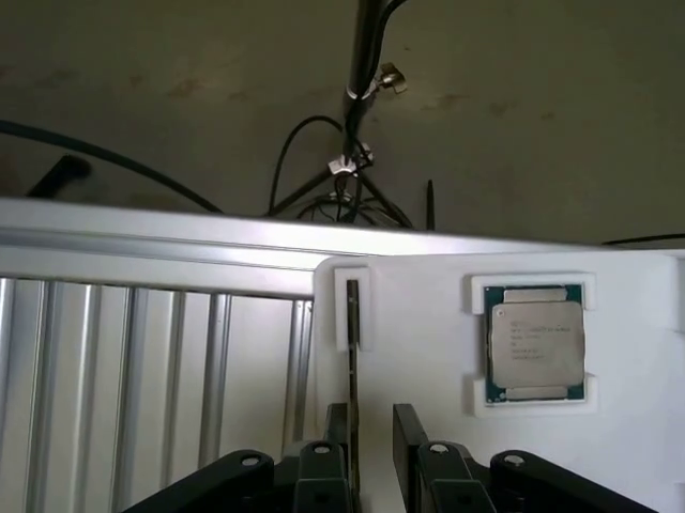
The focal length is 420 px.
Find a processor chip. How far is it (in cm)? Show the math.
Pixel: (533, 323)
Edge pixels: (534, 287), (535, 400)
Size in the image = sqrt((535 - 534)^2 + (400 - 287)^2) = 113 px
Physical size: about 5.1 cm
Depth = focal length * physical size / size in the image = 420 * 5.1 / 113 = 19.0 cm
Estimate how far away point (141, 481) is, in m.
0.200
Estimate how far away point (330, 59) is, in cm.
105.7
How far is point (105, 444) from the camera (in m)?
0.199
